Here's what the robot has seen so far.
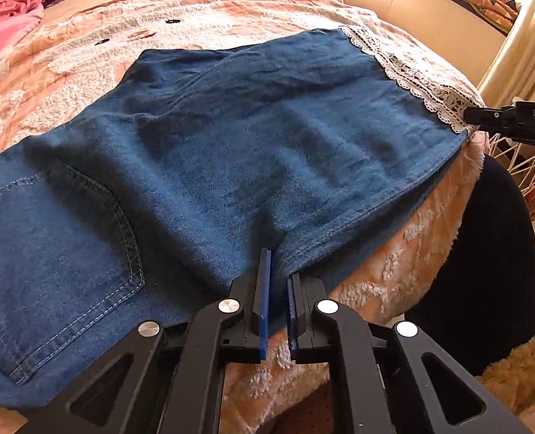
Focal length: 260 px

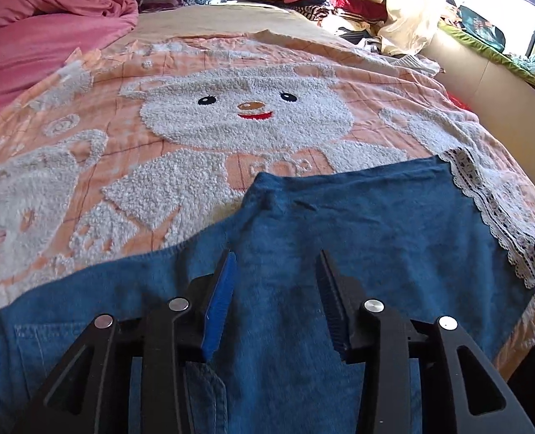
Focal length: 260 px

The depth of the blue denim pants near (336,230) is 18.7 cm.
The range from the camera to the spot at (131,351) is 6.6 cm.
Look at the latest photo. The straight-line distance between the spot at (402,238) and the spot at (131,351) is 19.9 cm.
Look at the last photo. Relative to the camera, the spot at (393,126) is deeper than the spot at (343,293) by 24.0 cm.
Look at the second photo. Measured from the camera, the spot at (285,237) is 17.8 cm away.
